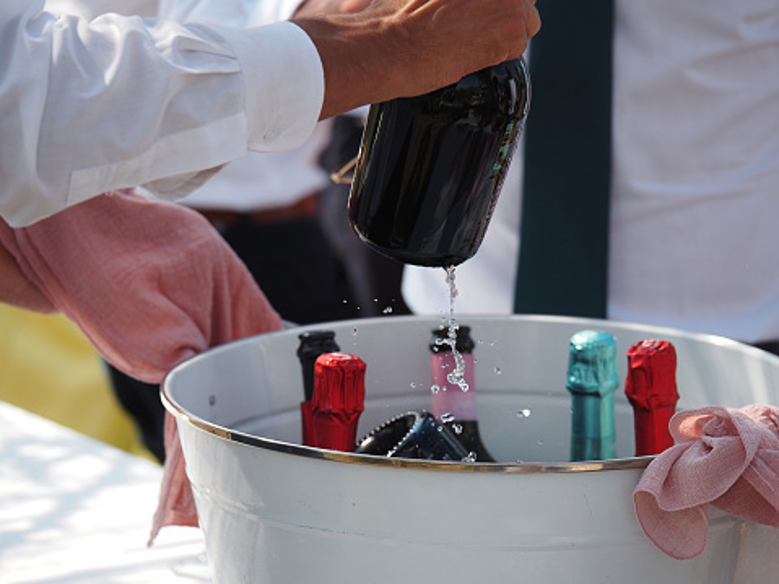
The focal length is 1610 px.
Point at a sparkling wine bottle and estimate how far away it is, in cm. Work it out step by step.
Location: (438, 166)
Edges: (378, 251), (519, 57)
Span in the image = √((519 - 378)² + (251 - 57)²) = 240 px
Physical span ≈ 15.9 cm
Distance = focal length · physical span / span in the image = 1610 · 15.9 / 240 = 106.7 cm
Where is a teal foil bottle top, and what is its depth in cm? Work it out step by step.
Location: (592, 394)
Edges: (592, 331), (592, 459)
Span in the image = 459 - 331 = 128 px
Physical span ≈ 9.0 cm
Distance = focal length · physical span / span in the image = 1610 · 9.0 / 128 = 113.2 cm
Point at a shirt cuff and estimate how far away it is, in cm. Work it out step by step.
Location: (278, 83)
Edges: (270, 25), (288, 148)
Span in the image = √((288 - 270)² + (148 - 25)²) = 124 px
Physical span ≈ 7.6 cm
Distance = focal length · physical span / span in the image = 1610 · 7.6 / 124 = 98.7 cm
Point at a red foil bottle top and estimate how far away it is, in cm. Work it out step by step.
Location: (652, 392)
Edges: (651, 339), (651, 454)
Span in the image = 454 - 339 = 115 px
Physical span ≈ 7.9 cm
Distance = focal length · physical span / span in the image = 1610 · 7.9 / 115 = 110.6 cm
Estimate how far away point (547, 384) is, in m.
1.234
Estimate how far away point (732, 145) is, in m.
1.501
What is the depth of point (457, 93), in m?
1.072
